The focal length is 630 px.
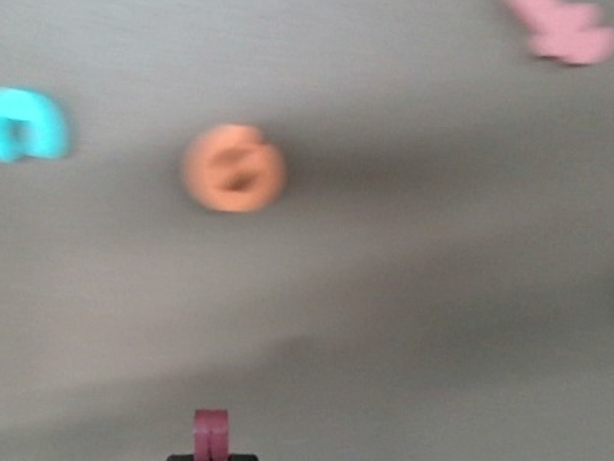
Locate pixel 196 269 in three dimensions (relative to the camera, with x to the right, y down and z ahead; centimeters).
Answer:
(-3.7, 1.3, 20.4)

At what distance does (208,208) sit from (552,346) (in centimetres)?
12.8

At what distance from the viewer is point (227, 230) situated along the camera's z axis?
0.202 meters

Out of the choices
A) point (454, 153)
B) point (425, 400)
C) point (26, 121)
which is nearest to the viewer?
point (26, 121)

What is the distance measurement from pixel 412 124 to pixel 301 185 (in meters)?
0.039

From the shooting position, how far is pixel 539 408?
22.8cm

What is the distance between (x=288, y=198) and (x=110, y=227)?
0.059m

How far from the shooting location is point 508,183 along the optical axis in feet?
0.675

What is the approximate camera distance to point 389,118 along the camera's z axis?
197 mm

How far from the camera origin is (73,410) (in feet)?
0.698

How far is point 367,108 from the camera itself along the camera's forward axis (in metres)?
0.196

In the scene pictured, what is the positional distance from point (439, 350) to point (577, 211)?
6.4 centimetres

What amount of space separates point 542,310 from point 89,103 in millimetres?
164

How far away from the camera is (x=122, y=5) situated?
182 mm

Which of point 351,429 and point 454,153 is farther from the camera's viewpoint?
point 351,429

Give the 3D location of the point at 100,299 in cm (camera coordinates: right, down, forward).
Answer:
(-7.0, 2.3, 20.3)

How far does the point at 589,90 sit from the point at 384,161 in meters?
0.065

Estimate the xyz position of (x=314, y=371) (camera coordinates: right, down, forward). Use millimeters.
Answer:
(2, 50, 217)

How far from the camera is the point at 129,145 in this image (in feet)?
0.629

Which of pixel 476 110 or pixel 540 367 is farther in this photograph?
pixel 540 367

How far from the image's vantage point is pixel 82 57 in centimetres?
18.4

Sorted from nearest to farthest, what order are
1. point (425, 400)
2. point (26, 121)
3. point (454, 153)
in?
point (26, 121) < point (454, 153) < point (425, 400)

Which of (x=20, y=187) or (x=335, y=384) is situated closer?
(x=20, y=187)
